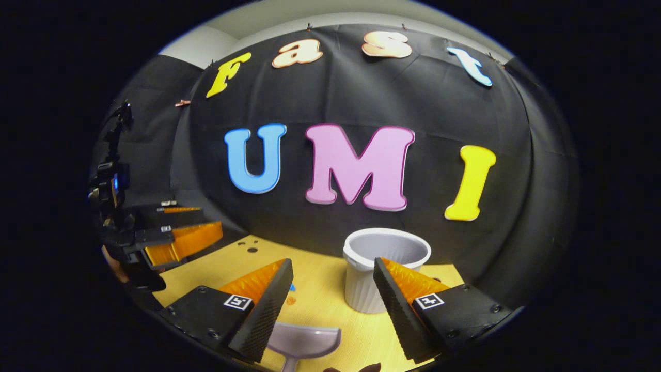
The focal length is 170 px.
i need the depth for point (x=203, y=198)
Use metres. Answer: 0.778
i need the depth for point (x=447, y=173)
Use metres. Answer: 0.431
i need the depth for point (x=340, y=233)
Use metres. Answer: 0.627
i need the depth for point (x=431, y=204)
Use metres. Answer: 0.478
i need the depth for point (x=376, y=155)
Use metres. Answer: 0.479
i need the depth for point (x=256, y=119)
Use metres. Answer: 0.583
